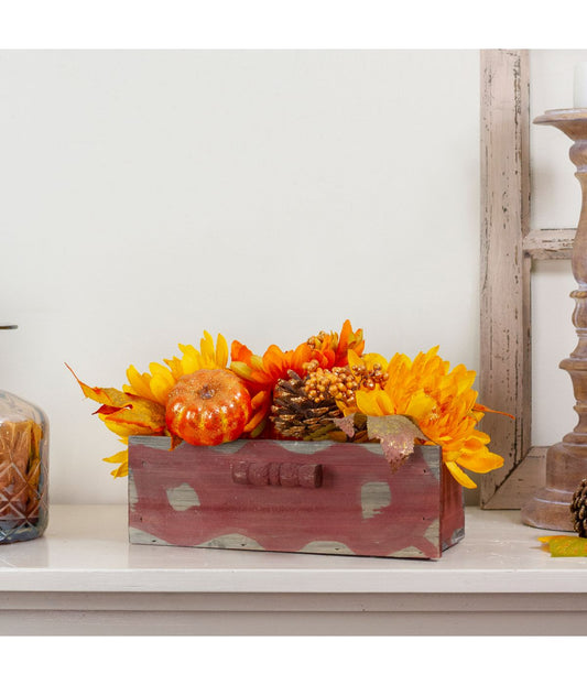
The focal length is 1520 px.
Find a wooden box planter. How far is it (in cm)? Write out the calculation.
Pixel: (291, 499)
Endpoints: (129, 489), (463, 509)
Size in pixels = √((463 − 129)² + (509 − 489)²) = 335 px
True size ≈ 25.2 cm
Depth = focal length × true size / size in pixels = 1520 × 25.2 / 335 = 114.3 cm
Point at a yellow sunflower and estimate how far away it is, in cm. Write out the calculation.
Pixel: (433, 409)
Endpoints: (349, 356), (501, 465)
Size in pixels = √((501 − 349)² + (465 − 356)²) = 187 px
True size ≈ 14.1 cm
Depth = focal length × true size / size in pixels = 1520 × 14.1 / 187 = 114.6 cm
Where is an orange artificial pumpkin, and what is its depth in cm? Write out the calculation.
Pixel: (208, 408)
Endpoints: (165, 417), (250, 398)
Size in pixels = √((250 − 165)² + (417 − 398)²) = 87 px
True size ≈ 6.6 cm
Depth = focal length × true size / size in pixels = 1520 × 6.6 / 87 = 115.3 cm
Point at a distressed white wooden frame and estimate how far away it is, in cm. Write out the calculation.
Pixel: (509, 274)
Endpoints: (506, 50), (512, 506)
Size in pixels = √((512 − 506)² + (506 − 50)²) = 456 px
True size ≈ 39.7 cm
Depth = focal length × true size / size in pixels = 1520 × 39.7 / 456 = 132.3 cm
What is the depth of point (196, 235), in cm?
134.7
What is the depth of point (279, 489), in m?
1.148
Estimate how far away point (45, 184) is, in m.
1.351
